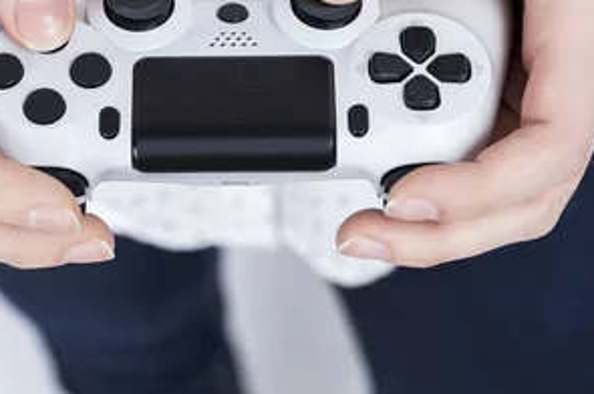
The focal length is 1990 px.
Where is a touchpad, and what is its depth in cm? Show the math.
Pixel: (234, 115)
Opposite edges: (133, 115), (333, 113)
Size in the image = √((333 − 133)² + (115 − 113)²) = 200 px
Real size ≈ 5.7 cm
Depth = focal length × real size / size in the image = 1990 × 5.7 / 200 = 56.7 cm
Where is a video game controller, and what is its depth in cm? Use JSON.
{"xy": [246, 81], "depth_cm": 57.9}
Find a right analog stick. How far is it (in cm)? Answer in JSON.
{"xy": [321, 9], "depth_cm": 58.2}
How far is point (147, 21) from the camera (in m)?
0.586
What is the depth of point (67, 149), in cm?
57.1
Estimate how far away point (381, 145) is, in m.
0.570
